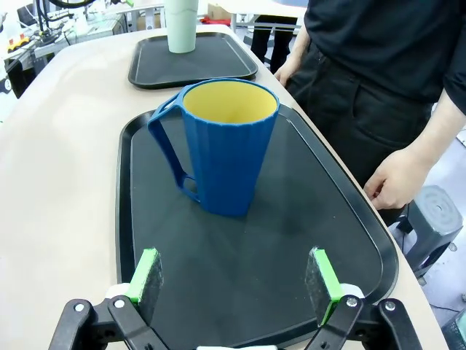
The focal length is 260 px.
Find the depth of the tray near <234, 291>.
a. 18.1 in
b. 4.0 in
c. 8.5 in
c.

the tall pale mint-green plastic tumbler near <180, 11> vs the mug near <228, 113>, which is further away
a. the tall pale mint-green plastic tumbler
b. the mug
a.

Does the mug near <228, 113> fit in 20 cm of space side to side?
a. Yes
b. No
a.

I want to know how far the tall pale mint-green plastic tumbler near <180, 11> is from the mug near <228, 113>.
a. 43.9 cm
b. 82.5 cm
a.

